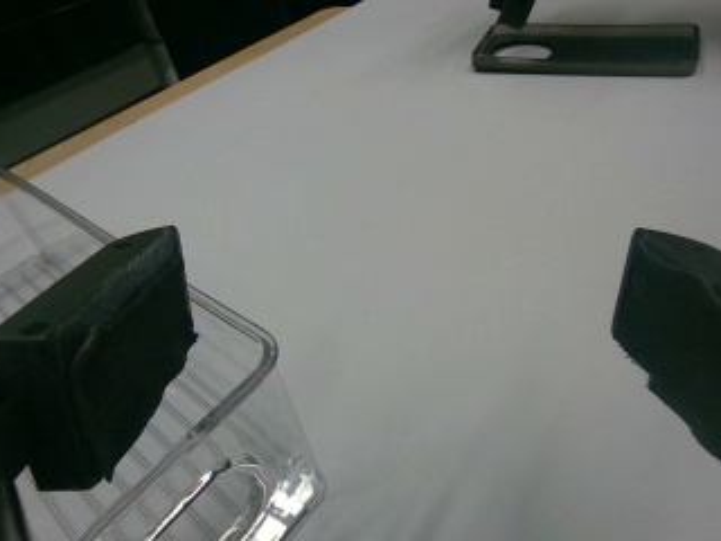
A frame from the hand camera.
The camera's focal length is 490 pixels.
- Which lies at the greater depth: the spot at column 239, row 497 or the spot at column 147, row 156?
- The spot at column 147, row 156
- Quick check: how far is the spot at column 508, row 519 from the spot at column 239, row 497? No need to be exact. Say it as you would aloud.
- Eighty-five millimetres
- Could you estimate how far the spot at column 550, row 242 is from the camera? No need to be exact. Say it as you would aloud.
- Two hundred forty-five millimetres
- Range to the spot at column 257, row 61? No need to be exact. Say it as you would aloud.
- Five hundred twenty-three millimetres
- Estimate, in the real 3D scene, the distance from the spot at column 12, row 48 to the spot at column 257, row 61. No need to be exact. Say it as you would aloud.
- One thousand five hundred ninety millimetres
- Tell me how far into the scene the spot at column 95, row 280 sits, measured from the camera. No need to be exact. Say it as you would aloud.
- Seventy-four millimetres
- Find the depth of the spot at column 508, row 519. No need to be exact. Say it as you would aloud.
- One hundred fifty-five millimetres
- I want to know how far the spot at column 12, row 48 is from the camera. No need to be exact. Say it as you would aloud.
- One thousand six hundred sixteen millimetres
